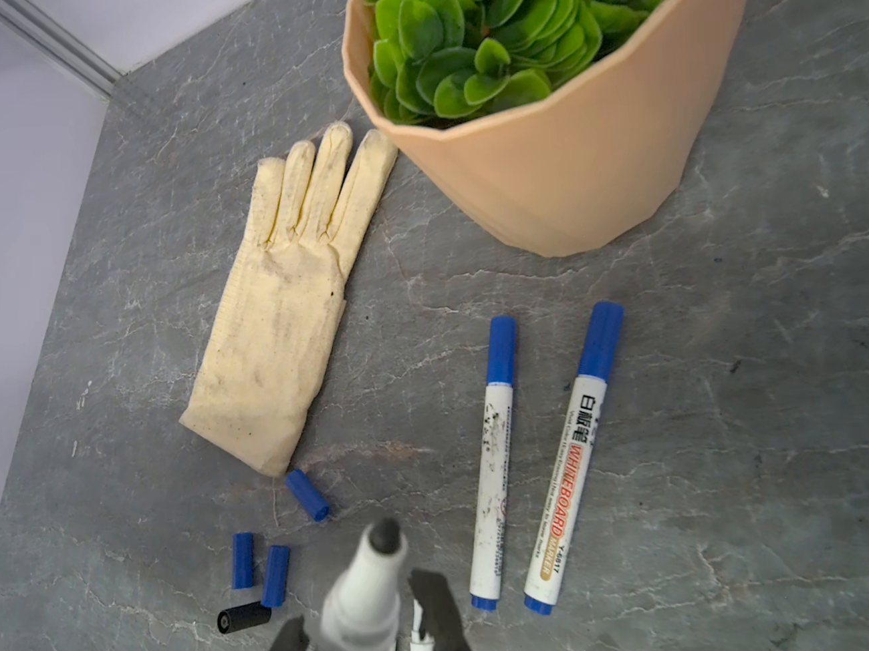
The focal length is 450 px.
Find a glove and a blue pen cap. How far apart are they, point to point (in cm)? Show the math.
Glove: pixel (261, 374), depth: about 34.1 cm
Blue pen cap: pixel (609, 312), depth: about 21.0 cm
Difference across the image: about 19.5 cm
Depth difference = 34.1 - 21.0 = 13.1 cm
Distance = sqrt(difference across the image^2 + depth difference^2) = sqrt(19.5^2 + 13.1^2) = 23.5 cm
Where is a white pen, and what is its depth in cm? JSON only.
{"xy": [497, 418], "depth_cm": 22.7}
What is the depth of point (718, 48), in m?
0.142
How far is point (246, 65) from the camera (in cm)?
45.5
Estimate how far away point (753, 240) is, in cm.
19.4
